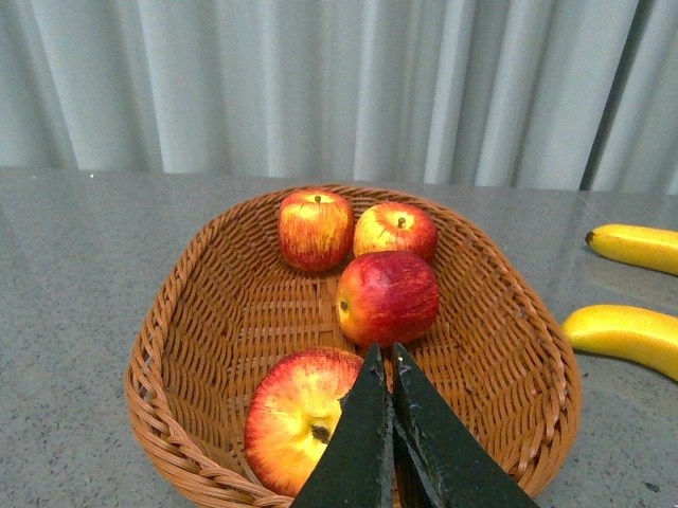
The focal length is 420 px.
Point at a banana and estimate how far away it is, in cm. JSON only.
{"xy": [641, 336], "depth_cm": 30.4}
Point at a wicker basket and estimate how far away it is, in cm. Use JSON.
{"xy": [231, 309], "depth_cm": 32.7}
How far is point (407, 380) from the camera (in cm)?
8.3
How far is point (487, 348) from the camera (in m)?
0.28
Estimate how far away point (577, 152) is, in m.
0.63
